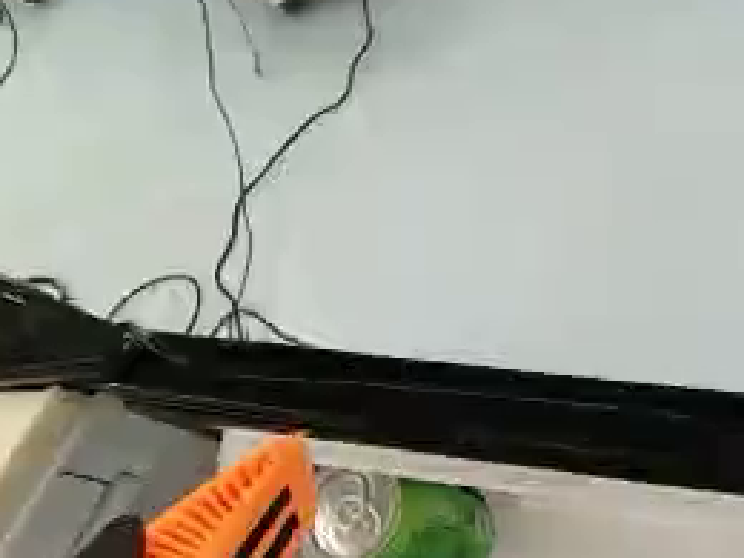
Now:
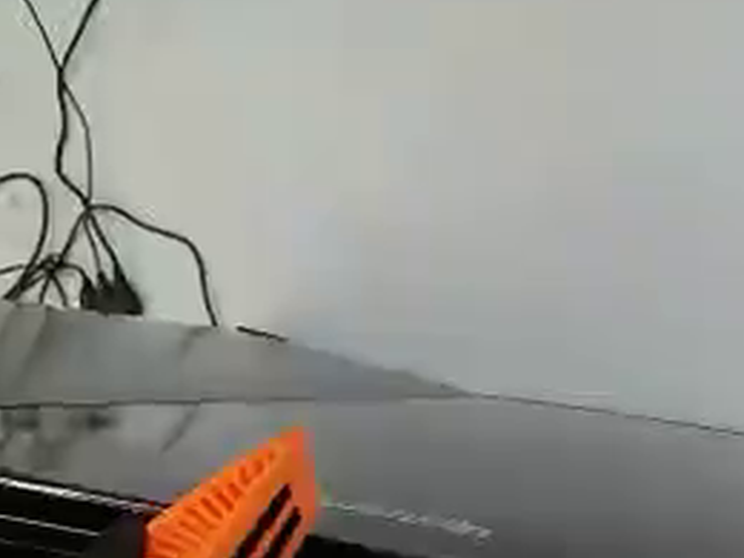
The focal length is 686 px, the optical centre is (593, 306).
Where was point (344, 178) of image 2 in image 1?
[460, 313]
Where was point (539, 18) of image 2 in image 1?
[646, 204]
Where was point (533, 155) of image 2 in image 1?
[628, 314]
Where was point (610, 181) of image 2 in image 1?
[694, 344]
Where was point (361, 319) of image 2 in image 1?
hidden
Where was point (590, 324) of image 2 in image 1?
hidden
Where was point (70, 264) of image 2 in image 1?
hidden
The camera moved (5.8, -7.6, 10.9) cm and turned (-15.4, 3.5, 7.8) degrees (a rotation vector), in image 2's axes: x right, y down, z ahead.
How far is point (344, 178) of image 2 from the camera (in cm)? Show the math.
In image 1: (460, 313)
Lens distortion: small
Corrected for the turn = (460, 313) rotated by (15.4, -3.5, -7.8) degrees = (400, 146)
Parallax in x = 400 - 344 = 56 px
Pixels from centre = 400 - 593 = -193 px
Depth = (focal length · move right - pixels from centre · move ahead) / parallax = (686 · 5.8 - (-193) · 10.9) / 56 = (3978.8 - (-2103.7)) / 56 = 6082.5 / 56 = 108.6 cm
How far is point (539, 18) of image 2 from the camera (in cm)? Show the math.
In image 1: (646, 204)
Lens distortion: small
Corrected for the turn = (646, 204) rotated by (15.4, -3.5, -7.8) degrees = (578, 0)
Parallax in x = 578 - 539 = 39 px
Pixels from centre = 578 - 593 = -15 px
Depth = (focal length · move right - pixels from centre · move ahead) / parallax = (686 · 5.8 - (-15) · 10.9) / 39 = (3978.8 - (-163.5)) / 39 = 4142.3 / 39 = 106.2 cm
